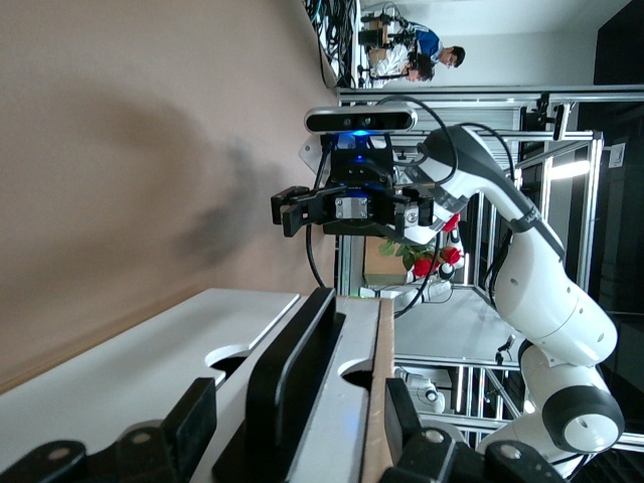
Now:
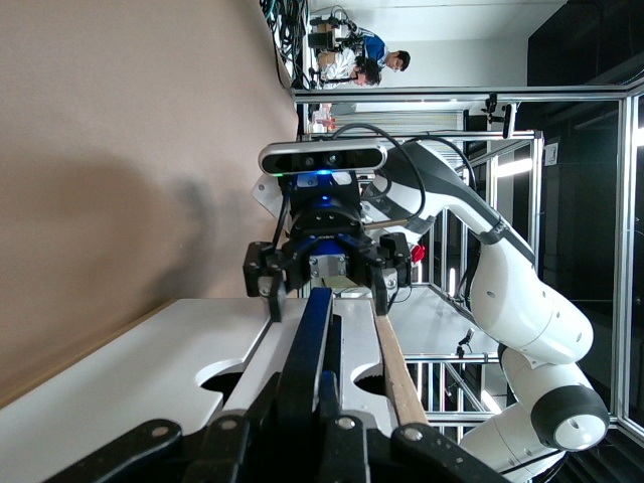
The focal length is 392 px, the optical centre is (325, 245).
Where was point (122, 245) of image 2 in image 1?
[161, 235]
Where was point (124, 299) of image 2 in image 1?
[161, 283]
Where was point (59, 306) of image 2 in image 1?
[106, 285]
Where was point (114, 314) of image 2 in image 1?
[151, 295]
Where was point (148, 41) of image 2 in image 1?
[193, 54]
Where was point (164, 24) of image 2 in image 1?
[208, 37]
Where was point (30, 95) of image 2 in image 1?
[90, 108]
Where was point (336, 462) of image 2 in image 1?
on the gripper
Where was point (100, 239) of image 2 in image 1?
[142, 230]
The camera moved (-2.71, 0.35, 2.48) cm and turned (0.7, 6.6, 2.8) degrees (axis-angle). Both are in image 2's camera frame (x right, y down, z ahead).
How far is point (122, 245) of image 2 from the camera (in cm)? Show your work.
Match in image 1: (161, 235)
Lens distortion: small
With the camera's turn undone = (161, 235) rotated by (-0.7, -6.6, -2.8) degrees = (105, 249)
Shift in x = 105 - 122 = -17 px
Pixels from centre = 105 - 325 = -220 px
Depth = (focal length * move right - pixels from centre * move ahead) / shift = (392 * (-2.71) - (-220) * 2.48) / (-17) = (-1062.32 - (-545.6)) / (-17) = -516.72 / (-17) = 30.4 cm
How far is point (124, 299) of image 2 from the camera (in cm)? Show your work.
Match in image 1: (161, 283)
Lens distortion: small
With the camera's turn undone = (161, 283) rotated by (-0.7, -6.6, -2.8) degrees = (107, 300)
Shift in x = 107 - 124 = -17 px
Pixels from centre = 107 - 325 = -218 px
Depth = (focal length * move right - pixels from centre * move ahead) / shift = (392 * (-2.71) - (-218) * 2.48) / (-17) = (-1062.32 - (-540.64)) / (-17) = -521.68 / (-17) = 30.7 cm
